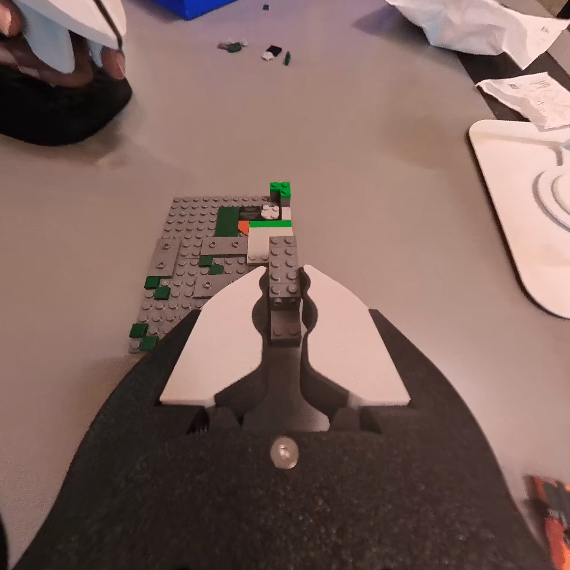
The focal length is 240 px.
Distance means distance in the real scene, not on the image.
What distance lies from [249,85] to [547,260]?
0.350 metres

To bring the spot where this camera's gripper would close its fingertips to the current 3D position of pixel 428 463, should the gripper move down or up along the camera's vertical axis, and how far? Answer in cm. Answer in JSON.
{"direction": "down", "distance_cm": 4.4}

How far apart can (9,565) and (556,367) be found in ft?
1.135

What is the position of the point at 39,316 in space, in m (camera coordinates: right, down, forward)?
(-0.176, 0.023, 0.171)

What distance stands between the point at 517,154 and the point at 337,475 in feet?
1.147

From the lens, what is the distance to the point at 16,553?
0.124m

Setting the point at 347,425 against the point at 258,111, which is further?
the point at 258,111

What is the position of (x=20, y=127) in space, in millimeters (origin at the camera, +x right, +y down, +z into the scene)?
(-251, -150, 227)

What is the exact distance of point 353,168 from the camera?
238 millimetres

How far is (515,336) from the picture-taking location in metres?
0.177

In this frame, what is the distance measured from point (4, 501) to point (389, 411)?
0.213m

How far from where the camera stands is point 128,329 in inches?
6.69

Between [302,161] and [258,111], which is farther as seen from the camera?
[258,111]

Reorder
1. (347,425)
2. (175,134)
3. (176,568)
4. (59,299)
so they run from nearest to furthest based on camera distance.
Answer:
(176,568) < (347,425) < (59,299) < (175,134)

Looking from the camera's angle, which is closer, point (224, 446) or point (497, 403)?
point (224, 446)

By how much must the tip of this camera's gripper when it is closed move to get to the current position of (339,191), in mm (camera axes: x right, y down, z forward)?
(51, -80, 82)

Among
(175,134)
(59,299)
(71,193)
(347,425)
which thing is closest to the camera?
(347,425)

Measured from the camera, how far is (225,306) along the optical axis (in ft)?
0.316

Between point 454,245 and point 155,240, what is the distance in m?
0.254

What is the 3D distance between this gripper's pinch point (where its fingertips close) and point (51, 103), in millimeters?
294

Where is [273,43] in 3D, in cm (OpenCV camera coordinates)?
(-1.5, -32.6, 32.2)

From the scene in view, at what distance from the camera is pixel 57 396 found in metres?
0.152

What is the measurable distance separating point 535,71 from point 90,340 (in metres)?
0.583

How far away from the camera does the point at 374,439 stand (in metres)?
0.052

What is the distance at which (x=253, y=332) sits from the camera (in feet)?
0.276

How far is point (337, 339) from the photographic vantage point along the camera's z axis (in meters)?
0.082

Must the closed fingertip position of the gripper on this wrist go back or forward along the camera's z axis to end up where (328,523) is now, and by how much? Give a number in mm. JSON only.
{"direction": "back", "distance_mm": 104}
